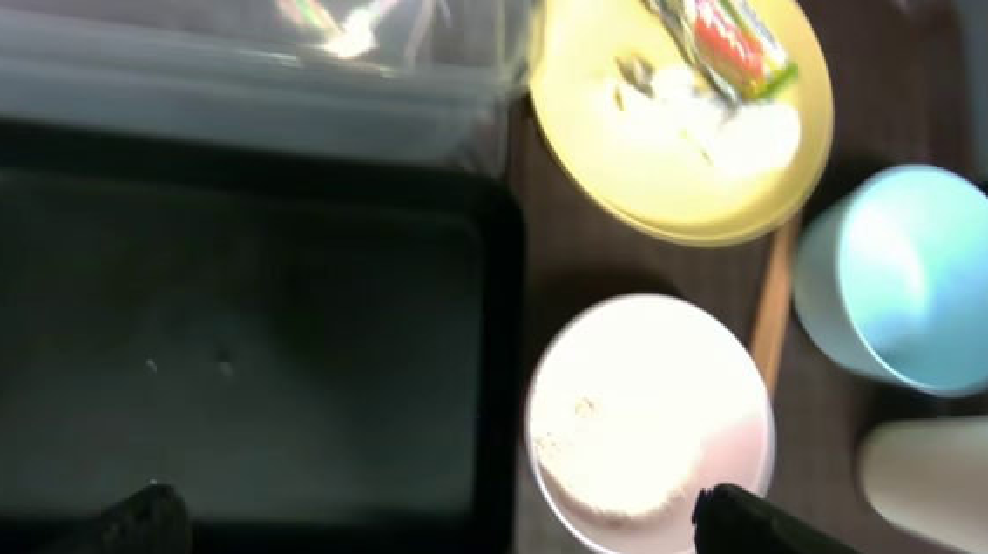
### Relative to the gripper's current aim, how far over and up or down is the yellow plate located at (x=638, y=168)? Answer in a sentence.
To line the gripper up with the yellow plate, it should move 4.4 inches to the right and 0.3 inches up.

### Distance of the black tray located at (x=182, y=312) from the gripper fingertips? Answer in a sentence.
The distance separating the black tray located at (x=182, y=312) from the fingertips is 8.4 inches.

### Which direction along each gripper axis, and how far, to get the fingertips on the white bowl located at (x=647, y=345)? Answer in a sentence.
The TCP reaches the white bowl located at (x=647, y=345) after a tool-frame translation of 4.3 inches to the right, 2.9 inches down and 7.4 inches forward.

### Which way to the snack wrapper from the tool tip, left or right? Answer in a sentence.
Horizontally, the snack wrapper is offset from the gripper to the right.

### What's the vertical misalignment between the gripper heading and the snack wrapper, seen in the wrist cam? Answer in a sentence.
The gripper-frame vertical offset from the gripper line to the snack wrapper comes out to 2.8 inches up.

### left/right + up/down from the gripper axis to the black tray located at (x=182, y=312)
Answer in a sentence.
To center the black tray located at (x=182, y=312) on the tool axis, the gripper moves 4.8 inches to the left and 1.8 inches down.

